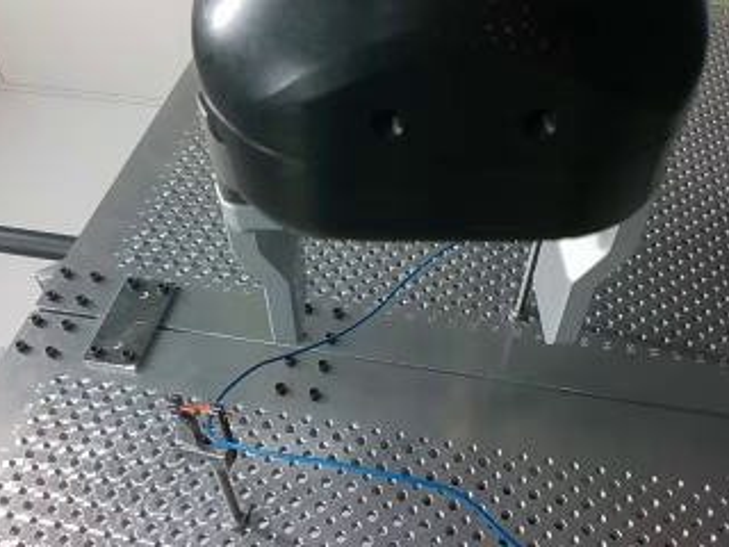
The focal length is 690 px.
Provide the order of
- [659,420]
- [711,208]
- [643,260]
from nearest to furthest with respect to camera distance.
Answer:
[659,420] < [643,260] < [711,208]

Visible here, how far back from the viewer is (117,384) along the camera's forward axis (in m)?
0.603

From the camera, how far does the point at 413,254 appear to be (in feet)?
2.293

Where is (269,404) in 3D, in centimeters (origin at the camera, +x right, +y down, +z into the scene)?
(-8.0, 11.2, 58.6)

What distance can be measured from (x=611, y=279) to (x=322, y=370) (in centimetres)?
29.6

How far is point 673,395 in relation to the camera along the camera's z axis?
1.921ft

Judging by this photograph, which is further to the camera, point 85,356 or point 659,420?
point 85,356

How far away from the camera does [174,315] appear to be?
652mm

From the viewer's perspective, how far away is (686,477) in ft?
1.761

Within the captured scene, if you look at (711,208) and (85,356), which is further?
(711,208)

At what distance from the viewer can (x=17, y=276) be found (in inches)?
64.86

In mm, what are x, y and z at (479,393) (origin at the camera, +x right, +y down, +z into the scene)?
(99, 103, 590)

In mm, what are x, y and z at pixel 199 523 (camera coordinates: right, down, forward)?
(-125, 189, 520)

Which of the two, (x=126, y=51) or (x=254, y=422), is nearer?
(x=254, y=422)

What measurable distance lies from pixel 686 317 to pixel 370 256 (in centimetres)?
30.5

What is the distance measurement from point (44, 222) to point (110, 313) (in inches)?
47.92

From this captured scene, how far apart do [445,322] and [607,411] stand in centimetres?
16.0

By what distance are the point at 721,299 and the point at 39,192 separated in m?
1.644

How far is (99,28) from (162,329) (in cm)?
149.6

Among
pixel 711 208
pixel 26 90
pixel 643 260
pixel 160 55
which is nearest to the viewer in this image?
pixel 643 260

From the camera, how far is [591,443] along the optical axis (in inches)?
21.95

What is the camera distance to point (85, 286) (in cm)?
67.7

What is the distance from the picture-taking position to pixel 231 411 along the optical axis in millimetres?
580
